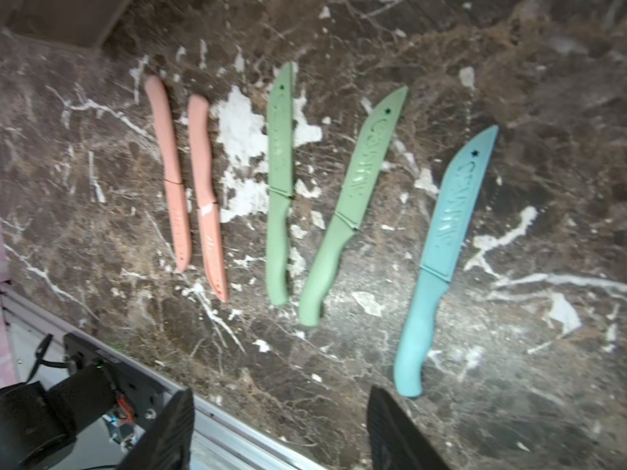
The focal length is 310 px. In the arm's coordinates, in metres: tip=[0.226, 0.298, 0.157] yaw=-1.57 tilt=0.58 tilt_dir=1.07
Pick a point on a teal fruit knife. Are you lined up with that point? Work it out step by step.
Teal fruit knife: pixel (464, 177)
Going straight down, the gripper lands at: (386, 270)
Offset right in the image: about 0.041 m
Offset up in the image: about 0.061 m
Image right, in the arm's axes = (cos(yaw), sin(yaw)) = (cos(-1.57), sin(-1.57)) = (0.001, -1.000)
Image up, in the arm's axes = (-sin(yaw), cos(yaw)) = (1.000, 0.001)
Move = offset right * image right + offset up * image up = 0.041 * (0.001, -1.000) + 0.061 * (1.000, 0.001) = (0.061, -0.041) m
Target = tip + move = (0.226, 0.298) + (0.061, -0.041) = (0.287, 0.257) m
Length of the move = sqrt(0.061^2 + (-0.041)^2) = 0.073 m
Lined up (within 0.02 m)? 0.073 >= 0.02, so no
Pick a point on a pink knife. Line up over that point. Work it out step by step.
Pink knife: pixel (155, 90)
Going straight down, the gripper lands at: (386, 270)
Offset right in the image: about -0.200 m
Offset up in the image: about 0.127 m
Image right, in the arm's axes = (cos(yaw), sin(yaw)) = (cos(-1.57), sin(-1.57)) = (0.001, -1.000)
Image up, in the arm's axes = (-sin(yaw), cos(yaw)) = (1.000, 0.001)
Move = offset right * image right + offset up * image up = -0.200 * (0.001, -1.000) + 0.127 * (1.000, 0.001) = (0.127, 0.200) m
Target = tip + move = (0.226, 0.298) + (0.127, 0.200) = (0.353, 0.498) m
Length of the move = sqrt(0.127^2 + 0.200^2) = 0.237 m
Already lined up (within 0.02 m)? 0.237 >= 0.02, so no
